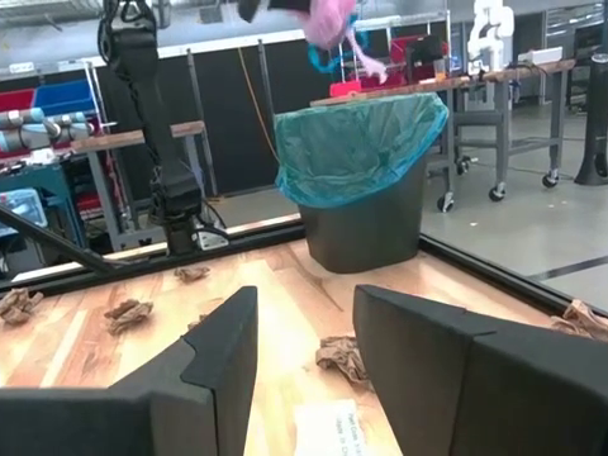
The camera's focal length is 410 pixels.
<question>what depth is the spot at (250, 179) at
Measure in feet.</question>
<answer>16.9</answer>
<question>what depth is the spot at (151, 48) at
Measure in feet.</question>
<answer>2.1</answer>
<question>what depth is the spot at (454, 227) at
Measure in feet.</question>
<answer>10.0</answer>
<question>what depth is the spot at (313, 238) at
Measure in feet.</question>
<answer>2.1</answer>
